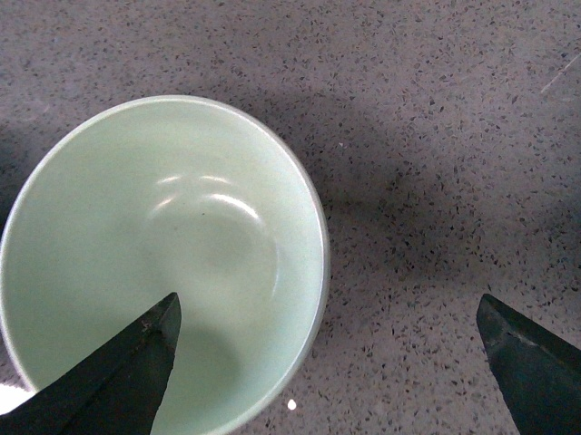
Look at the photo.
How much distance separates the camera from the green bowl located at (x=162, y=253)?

Around 18.9 cm

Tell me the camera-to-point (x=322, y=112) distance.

Around 19.3 cm

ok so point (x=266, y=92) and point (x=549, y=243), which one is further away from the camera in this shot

Point (x=266, y=92)

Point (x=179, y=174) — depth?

Around 17.7 cm

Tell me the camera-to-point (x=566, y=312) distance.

Around 16.2 cm

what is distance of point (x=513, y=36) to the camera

Around 18.5 cm

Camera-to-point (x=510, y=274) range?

Around 16.8 cm

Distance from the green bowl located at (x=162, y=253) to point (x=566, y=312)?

Around 19.5 cm

